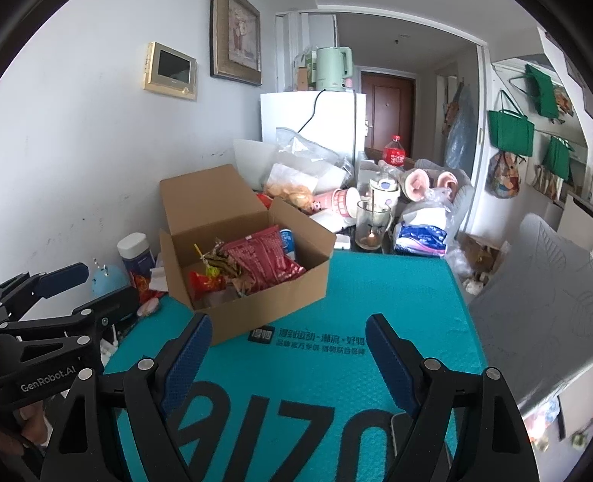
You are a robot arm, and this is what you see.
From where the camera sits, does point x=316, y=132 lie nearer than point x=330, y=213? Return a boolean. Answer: False
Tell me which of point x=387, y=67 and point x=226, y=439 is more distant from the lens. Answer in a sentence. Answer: That's point x=387, y=67.
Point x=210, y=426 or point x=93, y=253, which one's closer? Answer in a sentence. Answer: Point x=210, y=426 is closest.
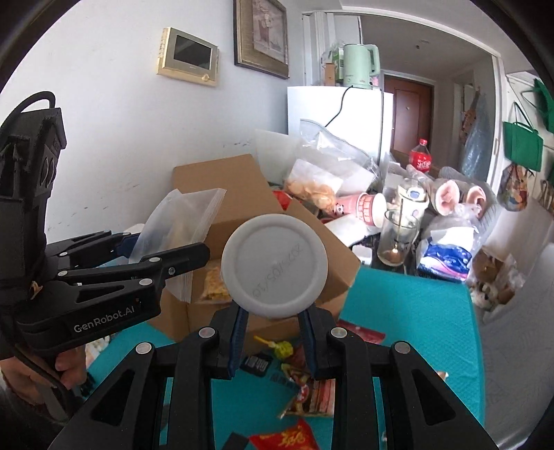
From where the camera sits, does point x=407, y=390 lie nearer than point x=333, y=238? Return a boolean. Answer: True
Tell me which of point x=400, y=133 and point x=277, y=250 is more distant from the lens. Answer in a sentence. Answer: That's point x=400, y=133.
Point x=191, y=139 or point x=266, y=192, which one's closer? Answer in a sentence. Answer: Point x=266, y=192 is closest.
